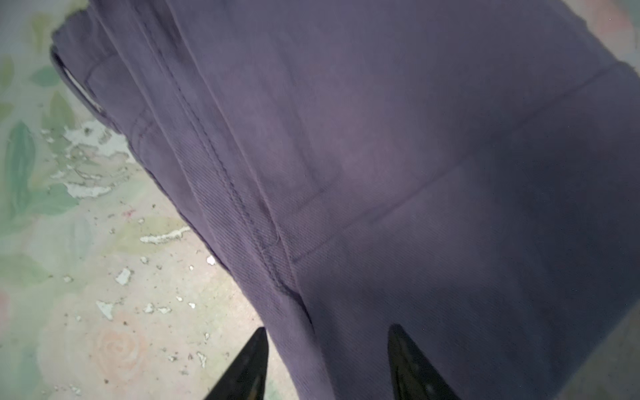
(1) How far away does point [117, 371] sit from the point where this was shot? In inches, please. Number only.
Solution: 6.2
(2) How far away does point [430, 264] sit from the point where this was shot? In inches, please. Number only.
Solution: 4.9
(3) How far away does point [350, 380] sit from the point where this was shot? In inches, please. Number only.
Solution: 4.5
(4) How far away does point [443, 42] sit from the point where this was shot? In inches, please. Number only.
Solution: 5.6
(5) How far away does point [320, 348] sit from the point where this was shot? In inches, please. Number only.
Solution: 4.6
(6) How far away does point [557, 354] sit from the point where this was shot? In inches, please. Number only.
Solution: 4.7
